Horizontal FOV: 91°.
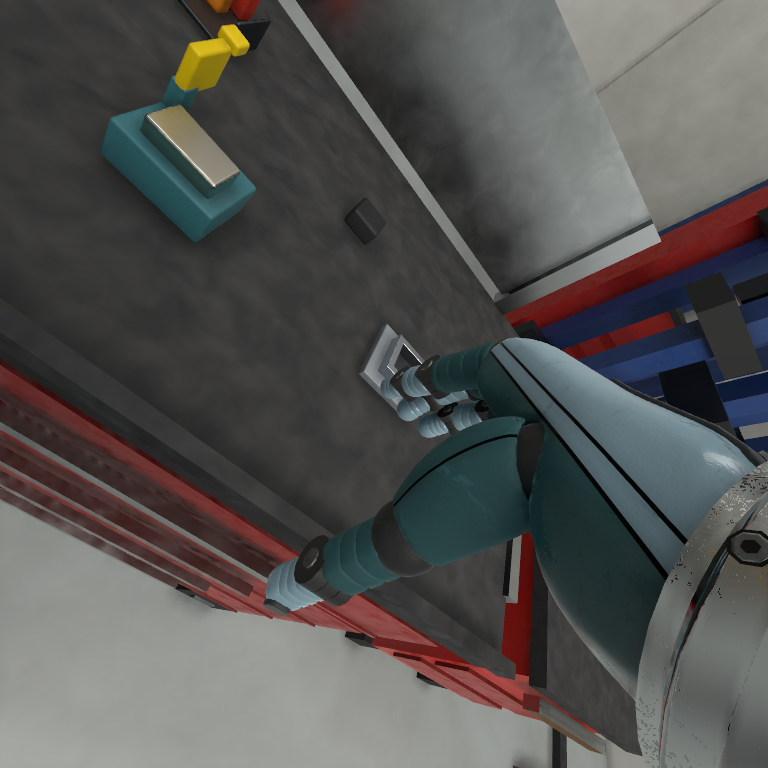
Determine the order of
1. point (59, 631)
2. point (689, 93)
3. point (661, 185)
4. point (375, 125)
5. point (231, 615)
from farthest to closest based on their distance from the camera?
1. point (661, 185)
2. point (689, 93)
3. point (375, 125)
4. point (231, 615)
5. point (59, 631)

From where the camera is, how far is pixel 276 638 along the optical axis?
44.72 inches

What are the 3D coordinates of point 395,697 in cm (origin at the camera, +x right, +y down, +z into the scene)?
(4.1, 112.6, 136.1)

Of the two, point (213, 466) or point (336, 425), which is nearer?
point (213, 466)

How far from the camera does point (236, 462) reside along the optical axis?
336 millimetres

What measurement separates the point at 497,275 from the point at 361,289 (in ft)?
1.42

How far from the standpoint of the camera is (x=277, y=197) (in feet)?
1.56

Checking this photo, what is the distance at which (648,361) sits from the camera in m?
1.42

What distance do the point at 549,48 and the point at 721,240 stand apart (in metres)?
1.40

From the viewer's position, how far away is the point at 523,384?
3.61 inches

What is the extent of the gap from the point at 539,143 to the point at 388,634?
0.84 metres

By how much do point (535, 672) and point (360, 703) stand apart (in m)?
0.73

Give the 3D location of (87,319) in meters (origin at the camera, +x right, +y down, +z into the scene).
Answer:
(-0.226, -0.049, 0.288)

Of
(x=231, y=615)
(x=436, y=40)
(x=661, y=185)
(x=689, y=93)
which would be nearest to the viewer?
(x=436, y=40)

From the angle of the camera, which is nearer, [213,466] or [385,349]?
[213,466]

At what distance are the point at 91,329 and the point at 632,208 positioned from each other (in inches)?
32.47

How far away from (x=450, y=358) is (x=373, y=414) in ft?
1.13

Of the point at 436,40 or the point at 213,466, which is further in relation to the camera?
the point at 436,40

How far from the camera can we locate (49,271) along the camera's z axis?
0.28 metres

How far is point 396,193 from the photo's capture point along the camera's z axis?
70.6cm

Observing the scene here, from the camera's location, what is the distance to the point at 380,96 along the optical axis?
67.9 centimetres

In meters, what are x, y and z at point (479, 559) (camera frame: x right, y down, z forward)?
(0.137, 0.251, 0.542)

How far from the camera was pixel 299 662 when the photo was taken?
3.812ft
